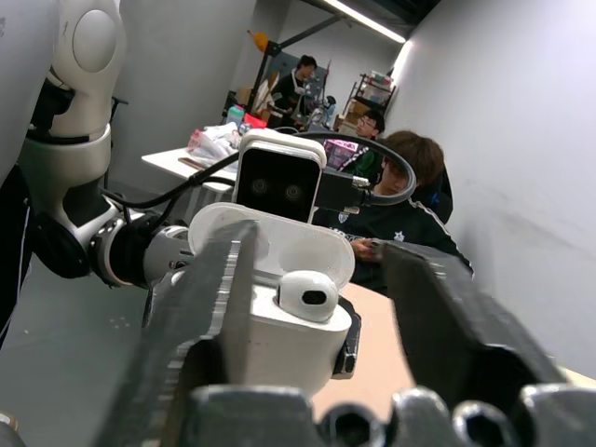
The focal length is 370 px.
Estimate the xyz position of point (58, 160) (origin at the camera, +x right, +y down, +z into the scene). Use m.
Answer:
(-0.168, -0.044, 0.259)

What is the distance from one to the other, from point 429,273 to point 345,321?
63mm

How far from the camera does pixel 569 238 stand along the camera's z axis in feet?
3.05

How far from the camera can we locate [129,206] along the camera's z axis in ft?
1.03

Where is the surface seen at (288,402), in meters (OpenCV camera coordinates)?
(-0.001, 0.021, 0.043)

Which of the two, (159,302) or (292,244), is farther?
(292,244)

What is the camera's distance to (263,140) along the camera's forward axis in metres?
0.18

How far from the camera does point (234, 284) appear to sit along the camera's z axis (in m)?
0.07

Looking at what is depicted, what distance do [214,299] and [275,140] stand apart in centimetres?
13.0

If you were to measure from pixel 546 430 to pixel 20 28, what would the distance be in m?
0.24

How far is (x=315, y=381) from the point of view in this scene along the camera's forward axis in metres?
0.12

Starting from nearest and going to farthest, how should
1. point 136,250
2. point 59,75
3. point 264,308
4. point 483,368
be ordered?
point 483,368 < point 264,308 < point 59,75 < point 136,250

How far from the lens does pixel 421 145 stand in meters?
1.08

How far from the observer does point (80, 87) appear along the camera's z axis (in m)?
0.23

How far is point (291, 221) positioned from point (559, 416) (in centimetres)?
10.2

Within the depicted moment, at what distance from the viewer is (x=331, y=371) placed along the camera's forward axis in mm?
132

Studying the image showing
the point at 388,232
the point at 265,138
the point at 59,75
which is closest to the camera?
the point at 265,138

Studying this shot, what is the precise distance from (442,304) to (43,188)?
0.31 meters

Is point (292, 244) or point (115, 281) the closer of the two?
point (292, 244)

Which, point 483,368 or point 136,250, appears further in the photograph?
point 136,250

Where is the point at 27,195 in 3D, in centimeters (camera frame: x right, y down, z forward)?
(-20.7, -2.1, 28.2)

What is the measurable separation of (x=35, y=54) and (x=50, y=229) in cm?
15.5

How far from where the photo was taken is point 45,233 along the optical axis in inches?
11.62
